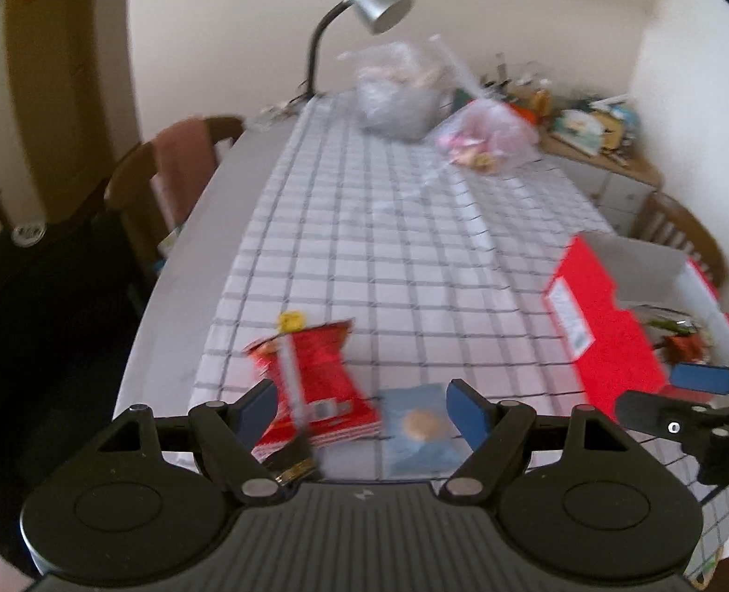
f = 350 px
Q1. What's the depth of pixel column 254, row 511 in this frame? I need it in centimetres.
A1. approximately 5.1 centimetres

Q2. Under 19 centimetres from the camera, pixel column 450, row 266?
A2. no

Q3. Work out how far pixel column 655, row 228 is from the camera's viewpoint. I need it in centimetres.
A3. approximately 90.2 centimetres

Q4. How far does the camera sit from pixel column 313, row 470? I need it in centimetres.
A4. approximately 21.7 centimetres

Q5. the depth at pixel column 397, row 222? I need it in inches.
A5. approximately 19.5 inches

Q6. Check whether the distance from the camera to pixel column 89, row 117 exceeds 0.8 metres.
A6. yes

